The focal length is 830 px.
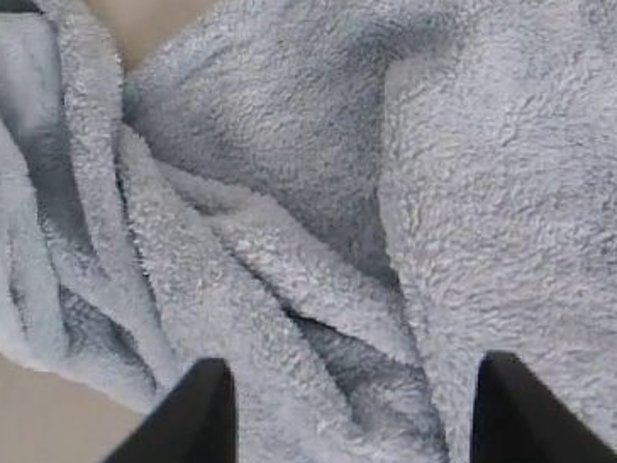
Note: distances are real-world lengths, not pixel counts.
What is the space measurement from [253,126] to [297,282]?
7.3cm

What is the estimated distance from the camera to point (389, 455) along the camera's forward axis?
0.785 feet

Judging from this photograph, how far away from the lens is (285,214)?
0.28m

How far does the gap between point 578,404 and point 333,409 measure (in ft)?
0.23

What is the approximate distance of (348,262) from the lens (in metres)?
0.28

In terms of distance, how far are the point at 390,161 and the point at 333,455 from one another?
0.09m

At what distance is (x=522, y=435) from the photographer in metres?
0.09

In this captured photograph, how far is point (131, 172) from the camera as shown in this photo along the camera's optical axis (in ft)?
0.93

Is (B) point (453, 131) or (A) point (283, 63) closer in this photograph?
(B) point (453, 131)

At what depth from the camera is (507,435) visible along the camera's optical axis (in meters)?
0.10

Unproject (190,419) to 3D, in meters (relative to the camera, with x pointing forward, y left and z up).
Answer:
(0.097, 0.013, -0.021)

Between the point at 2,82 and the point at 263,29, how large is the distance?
95mm

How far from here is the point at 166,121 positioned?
32.2 cm

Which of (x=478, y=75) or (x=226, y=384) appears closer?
(x=226, y=384)

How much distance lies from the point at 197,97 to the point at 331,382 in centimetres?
12.6

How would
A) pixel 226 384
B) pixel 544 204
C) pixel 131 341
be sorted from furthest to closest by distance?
pixel 131 341
pixel 544 204
pixel 226 384

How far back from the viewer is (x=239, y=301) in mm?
258

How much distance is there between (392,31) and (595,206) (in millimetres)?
84

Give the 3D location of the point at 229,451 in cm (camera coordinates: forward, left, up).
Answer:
(11.5, 1.1, -3.0)

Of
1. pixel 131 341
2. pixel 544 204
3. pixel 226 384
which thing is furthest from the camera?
pixel 131 341

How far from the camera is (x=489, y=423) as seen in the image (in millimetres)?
105

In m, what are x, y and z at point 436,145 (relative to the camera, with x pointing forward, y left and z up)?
(0.243, -0.038, 0.025)

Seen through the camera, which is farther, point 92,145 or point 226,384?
point 92,145
